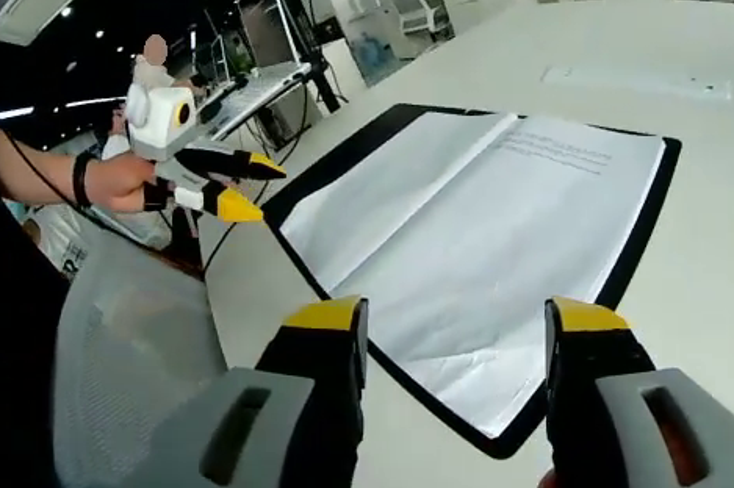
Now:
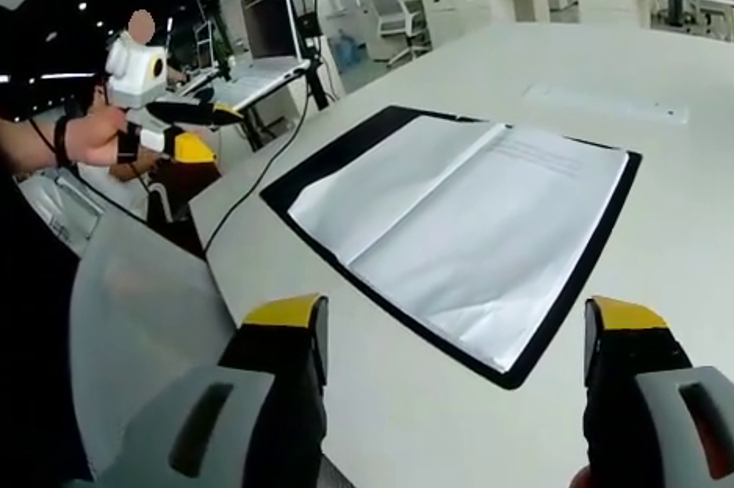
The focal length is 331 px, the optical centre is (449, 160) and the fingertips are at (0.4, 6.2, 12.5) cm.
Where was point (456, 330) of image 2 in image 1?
[436, 384]
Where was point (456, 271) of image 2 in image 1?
[445, 306]
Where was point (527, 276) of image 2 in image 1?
[531, 314]
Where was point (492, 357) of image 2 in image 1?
[480, 419]
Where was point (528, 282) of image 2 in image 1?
[532, 322]
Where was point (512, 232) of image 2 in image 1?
[520, 249]
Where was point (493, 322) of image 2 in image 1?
[484, 376]
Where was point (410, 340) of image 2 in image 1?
[391, 387]
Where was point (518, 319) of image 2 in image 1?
[517, 373]
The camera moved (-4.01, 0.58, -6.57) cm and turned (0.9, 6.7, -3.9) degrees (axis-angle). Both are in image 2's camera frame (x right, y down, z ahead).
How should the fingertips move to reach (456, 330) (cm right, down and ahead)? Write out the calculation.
Same point in image 1: (436, 384)
Lens distortion: noticeable, but triangulation still works here
With the camera's turn undone = (436, 384) rotated by (-0.9, -6.7, 3.9) degrees = (381, 392)
Parallax in x = 381 - 456 = -75 px
Pixels from centre = 381 - 449 = -68 px
Depth = (focal length * move right - pixels from centre * move ahead) / parallax = (331 * (-4.01) - (-68) * (-6.57)) / (-75) = (-1327.31 - 446.76) / (-75) = -1774.07 / (-75) = 23.7 cm
Right of the camera ~ 0.5 cm
Down from the camera ~ 13.5 cm
From the fingertips = (right, down, depth) - fingertips = (0.5, 13.5, 23.7) - (0.4, 6.2, 12.5) = (0.1, 7.3, 11.2) cm
If I closed now, would that point be between the fingertips? no
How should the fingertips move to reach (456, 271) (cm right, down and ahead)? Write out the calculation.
Same point in image 1: (445, 306)
Lens distortion: small
With the camera's turn undone = (445, 306) rotated by (-0.9, -6.7, 3.9) degrees = (396, 312)
Parallax in x = 396 - 456 = -60 px
Pixels from centre = 396 - 449 = -53 px
Depth = (focal length * move right - pixels from centre * move ahead) / parallax = (331 * (-4.01) - (-53) * (-6.57)) / (-60) = (-1327.31 - 348.21) / (-60) = -1675.52 / (-60) = 27.9 cm
Right of the camera ~ 0.6 cm
Down from the camera ~ 9.8 cm
From the fingertips = (right, down, depth) - fingertips = (0.6, 9.8, 27.9) - (0.4, 6.2, 12.5) = (0.2, 3.6, 15.4) cm
If I closed now, would that point be between the fingertips? no
